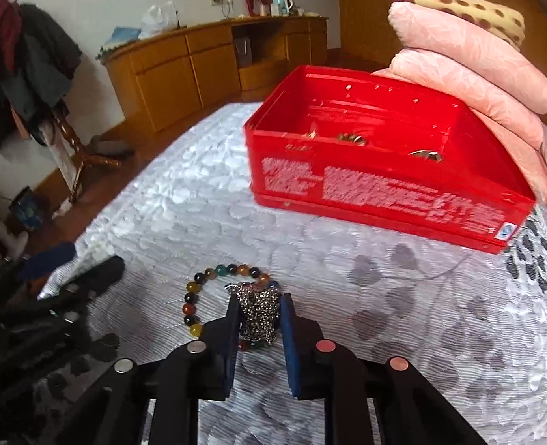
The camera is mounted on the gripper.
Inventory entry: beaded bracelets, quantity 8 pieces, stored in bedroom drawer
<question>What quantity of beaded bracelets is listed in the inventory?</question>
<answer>8 pieces</answer>
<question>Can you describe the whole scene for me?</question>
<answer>A black gripper reaches over a surface covered in grey and white patterned fabric, with a string of multicoloured beads and a silvery piece between its fingers. An open red box sits beyond it, with folded or rolled pink fabric next to the box. Wooden cabinets stand against a pale wall in the background.</answer>
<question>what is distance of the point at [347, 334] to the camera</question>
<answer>Roughly 0.126 meters</answer>
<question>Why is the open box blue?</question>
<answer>It isn't blue; it's red.</answer>
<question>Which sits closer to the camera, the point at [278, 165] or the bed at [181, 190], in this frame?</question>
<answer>The point at [278, 165]</answer>
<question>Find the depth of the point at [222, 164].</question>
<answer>Roughly 0.246 meters</answer>
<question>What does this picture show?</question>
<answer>A black gripper is positioned over a beaded piece of jewellery on a patterned cloth, near an open red box.</answer>
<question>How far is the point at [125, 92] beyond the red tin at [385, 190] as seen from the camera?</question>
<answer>Roughly 1.027 meters</answer>
